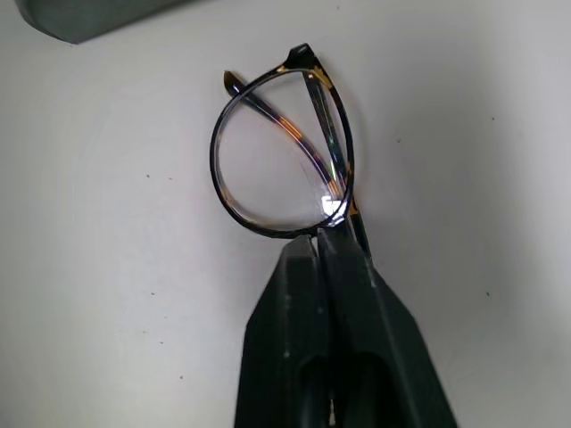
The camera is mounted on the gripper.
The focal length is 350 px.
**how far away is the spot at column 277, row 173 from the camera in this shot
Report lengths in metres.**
About 0.122 metres.

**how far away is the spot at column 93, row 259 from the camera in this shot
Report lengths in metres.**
About 0.116 metres.

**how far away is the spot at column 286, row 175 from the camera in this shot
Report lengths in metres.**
About 0.123 metres.

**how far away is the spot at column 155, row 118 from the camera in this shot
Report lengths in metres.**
About 0.119 metres.

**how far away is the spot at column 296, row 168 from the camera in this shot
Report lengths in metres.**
About 0.123 metres.

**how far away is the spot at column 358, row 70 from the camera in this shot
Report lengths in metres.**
About 0.125 metres.

